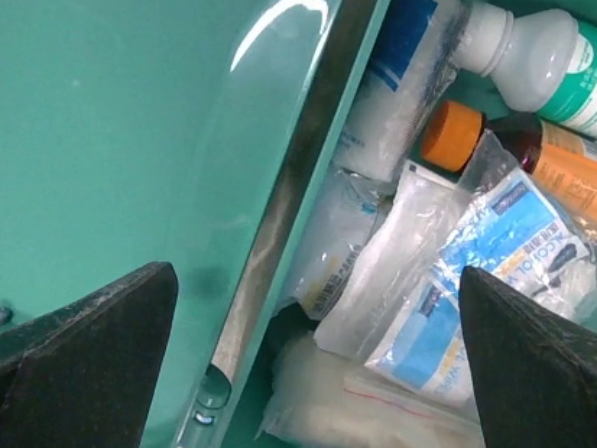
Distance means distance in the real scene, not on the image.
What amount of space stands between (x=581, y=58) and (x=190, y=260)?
0.17 metres

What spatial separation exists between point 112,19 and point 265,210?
0.08m

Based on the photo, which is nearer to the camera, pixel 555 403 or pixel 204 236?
pixel 555 403

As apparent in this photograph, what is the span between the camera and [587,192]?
0.754 feet

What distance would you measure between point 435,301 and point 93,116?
146 millimetres

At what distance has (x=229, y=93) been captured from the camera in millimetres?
162

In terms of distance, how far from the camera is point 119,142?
0.19 meters

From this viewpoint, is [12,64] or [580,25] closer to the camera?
[12,64]

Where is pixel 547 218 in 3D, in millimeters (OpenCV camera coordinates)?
(98, -2, 215)

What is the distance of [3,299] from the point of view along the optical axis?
0.658ft

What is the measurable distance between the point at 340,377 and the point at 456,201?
8.6 cm

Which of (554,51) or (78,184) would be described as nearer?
(78,184)

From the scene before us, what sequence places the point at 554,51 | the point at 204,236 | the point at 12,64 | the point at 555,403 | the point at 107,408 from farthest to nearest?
the point at 554,51, the point at 12,64, the point at 204,236, the point at 107,408, the point at 555,403

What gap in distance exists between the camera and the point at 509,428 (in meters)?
0.10

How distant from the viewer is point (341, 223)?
0.821 feet

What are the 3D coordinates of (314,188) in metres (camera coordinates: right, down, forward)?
(0.004, -0.009, 0.151)

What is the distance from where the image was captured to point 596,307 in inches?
9.52

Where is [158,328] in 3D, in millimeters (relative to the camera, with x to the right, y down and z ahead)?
(-33, 25, 139)

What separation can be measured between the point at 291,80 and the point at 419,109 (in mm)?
96

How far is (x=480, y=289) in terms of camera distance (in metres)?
0.12

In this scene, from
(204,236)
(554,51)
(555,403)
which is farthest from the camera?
(554,51)

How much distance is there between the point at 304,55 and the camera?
5.95 inches

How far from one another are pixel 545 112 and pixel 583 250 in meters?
0.06
